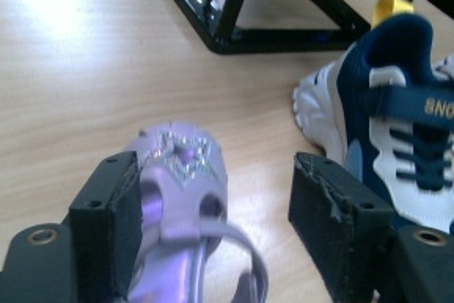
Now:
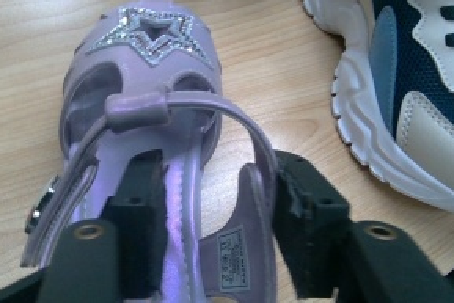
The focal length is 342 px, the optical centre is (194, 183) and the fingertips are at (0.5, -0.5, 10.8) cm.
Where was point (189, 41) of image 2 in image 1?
[208, 164]
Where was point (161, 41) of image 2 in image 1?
[189, 166]
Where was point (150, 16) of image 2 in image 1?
[181, 142]
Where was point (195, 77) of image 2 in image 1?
[212, 196]
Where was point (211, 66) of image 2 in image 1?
[222, 185]
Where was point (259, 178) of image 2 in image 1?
[255, 284]
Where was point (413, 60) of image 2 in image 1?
[373, 185]
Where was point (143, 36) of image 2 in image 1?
[177, 161]
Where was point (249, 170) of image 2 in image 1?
[248, 278]
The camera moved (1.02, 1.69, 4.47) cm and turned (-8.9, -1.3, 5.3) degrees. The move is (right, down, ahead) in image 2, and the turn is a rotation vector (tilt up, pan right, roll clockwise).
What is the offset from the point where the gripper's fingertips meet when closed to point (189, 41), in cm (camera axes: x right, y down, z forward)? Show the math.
Same point in image 1: (208, 164)
Lens distortion: small
With the camera's turn undone = (208, 164) rotated by (8.9, 1.3, -5.3) degrees = (212, 108)
Shift in y = 108 - 41 = 67 px
Pixels from centre = 108 - 183 = -75 px
Depth = (focal length × move down - pixels from centre × move ahead) / shift = (342 × 1.69 - (-75) × 4.47) / 67 = (577.98 - (-335.25)) / 67 = 913.23 / 67 = 13.6 cm
Right of the camera = (x - centre x) × depth / focal length = (189 - 194) × 13.6 / 342 = -0.2 cm
Down from the camera = (y - centre y) × depth / focal length = (41 - 183) × 13.6 / 342 = -5.6 cm
From the fingertips = (right, down, depth) - fingertips = (-0.2, -5.6, 13.6) - (0.5, -0.5, 10.8) = (-0.7, -5.1, 2.8) cm
Between the fingers? no
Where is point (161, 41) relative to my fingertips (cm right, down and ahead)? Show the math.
Same point in image 1: (189, 166)
Lens distortion: small
With the camera's turn undone = (189, 166) rotated by (8.9, 1.3, -5.3) degrees = (193, 112)
Shift in y = 112 - 41 = 71 px
Pixels from centre = 112 - 183 = -71 px
Depth = (focal length × move down - pixels from centre × move ahead) / shift = (342 × 1.69 - (-71) × 4.47) / 71 = (577.98 - (-317.37)) / 71 = 895.35 / 71 = 12.6 cm
Right of the camera = (x - centre x) × depth / focal length = (161 - 194) × 12.6 / 342 = -1.2 cm
Down from the camera = (y - centre y) × depth / focal length = (41 - 183) × 12.6 / 342 = -5.2 cm
From the fingertips = (right, down, depth) - fingertips = (-1.2, -5.2, 12.6) - (0.5, -0.5, 10.8) = (-1.7, -4.7, 1.8) cm
Between the fingers? no
